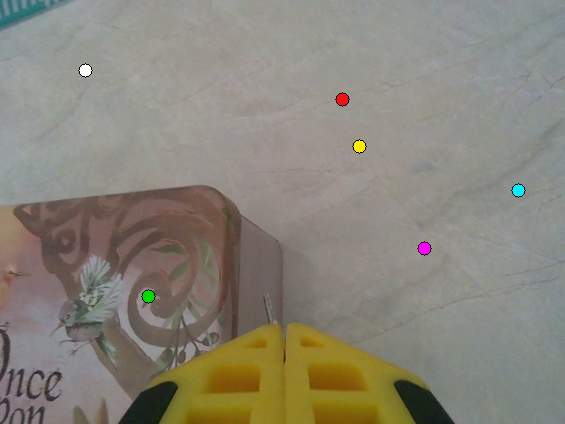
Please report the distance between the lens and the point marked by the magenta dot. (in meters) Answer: Its depth is about 0.188 metres.
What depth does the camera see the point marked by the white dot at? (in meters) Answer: 0.312 metres or so.
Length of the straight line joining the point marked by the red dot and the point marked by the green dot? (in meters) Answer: Somewhere around 0.170 metres.
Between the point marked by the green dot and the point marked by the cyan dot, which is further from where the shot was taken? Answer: The point marked by the cyan dot sits farther back.
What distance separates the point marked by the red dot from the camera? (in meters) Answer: It's about 0.228 metres away.
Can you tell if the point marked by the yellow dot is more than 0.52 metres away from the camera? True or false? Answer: false
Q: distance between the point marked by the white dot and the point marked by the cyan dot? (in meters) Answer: 0.350 metres
